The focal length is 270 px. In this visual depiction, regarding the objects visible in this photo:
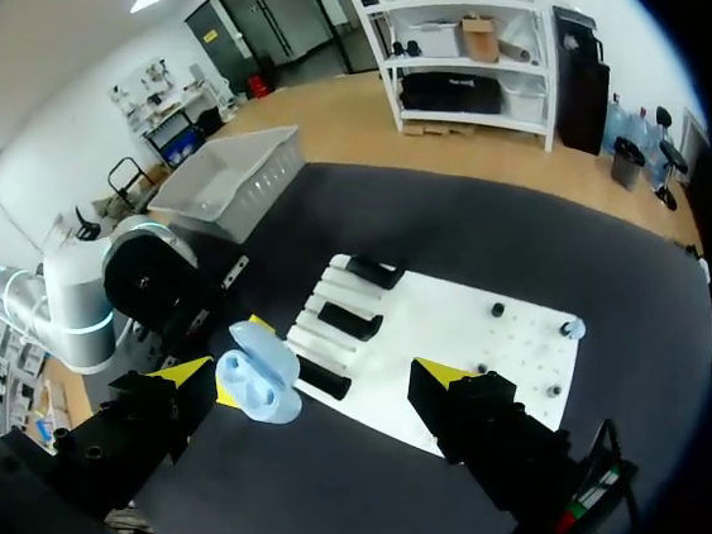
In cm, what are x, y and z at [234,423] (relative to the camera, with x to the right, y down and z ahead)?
(-12.9, 17.4, 23.7)

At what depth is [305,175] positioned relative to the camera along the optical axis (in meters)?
0.464

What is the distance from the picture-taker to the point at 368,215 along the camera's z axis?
359 millimetres

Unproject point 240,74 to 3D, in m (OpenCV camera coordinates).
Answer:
(-1.839, -3.334, 3.384)

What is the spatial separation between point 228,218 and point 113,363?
1.237 feet

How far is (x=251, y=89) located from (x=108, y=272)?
4922mm

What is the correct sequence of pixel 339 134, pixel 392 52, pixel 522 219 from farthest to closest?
pixel 339 134
pixel 392 52
pixel 522 219

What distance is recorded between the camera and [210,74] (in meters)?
3.205

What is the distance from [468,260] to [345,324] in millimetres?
151

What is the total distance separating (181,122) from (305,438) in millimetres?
4403

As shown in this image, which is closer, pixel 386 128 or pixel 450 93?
pixel 450 93

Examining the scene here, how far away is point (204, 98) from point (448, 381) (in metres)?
5.003

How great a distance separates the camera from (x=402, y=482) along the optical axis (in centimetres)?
17.3

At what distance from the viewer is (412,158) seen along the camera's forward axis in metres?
1.619

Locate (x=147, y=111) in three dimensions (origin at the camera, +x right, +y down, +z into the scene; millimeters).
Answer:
(-2990, -2358, 2553)

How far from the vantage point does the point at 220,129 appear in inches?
134.04

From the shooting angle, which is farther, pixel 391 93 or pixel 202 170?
pixel 391 93

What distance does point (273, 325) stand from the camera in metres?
0.300

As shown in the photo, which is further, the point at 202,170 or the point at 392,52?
the point at 392,52

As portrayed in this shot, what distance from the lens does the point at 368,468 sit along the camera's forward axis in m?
0.188

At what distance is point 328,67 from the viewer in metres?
3.099

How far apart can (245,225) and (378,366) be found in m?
0.300

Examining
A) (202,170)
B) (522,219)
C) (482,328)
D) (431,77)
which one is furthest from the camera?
(431,77)
